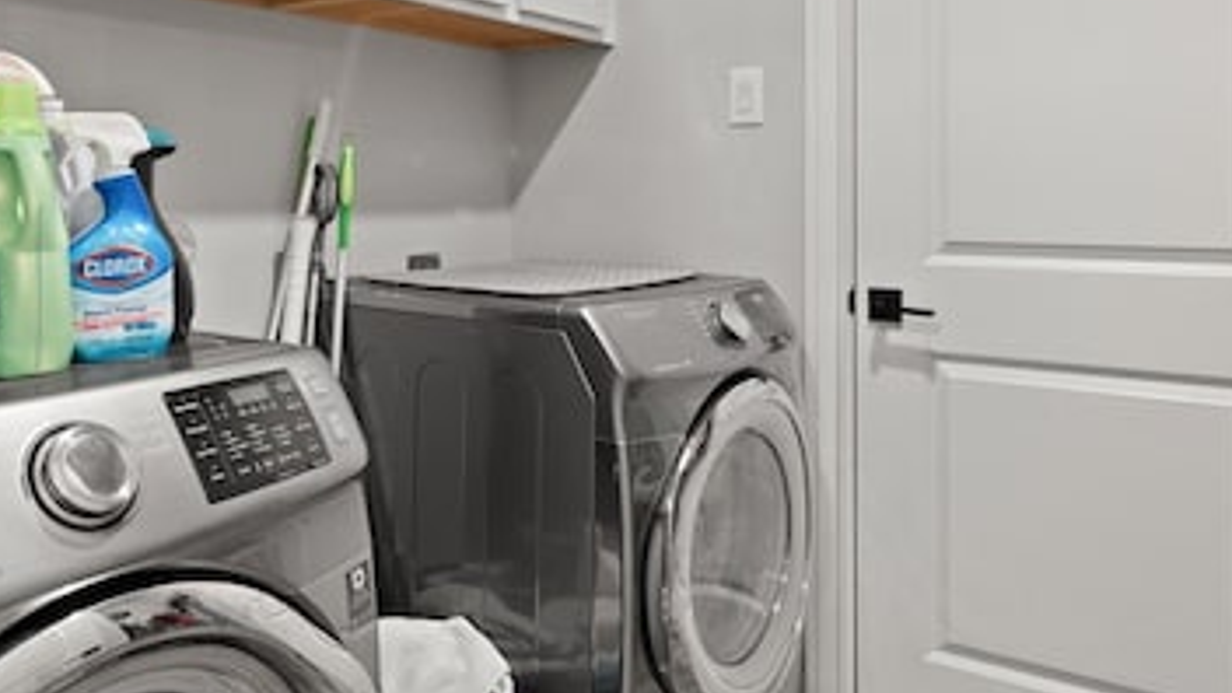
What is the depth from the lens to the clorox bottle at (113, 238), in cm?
127.9
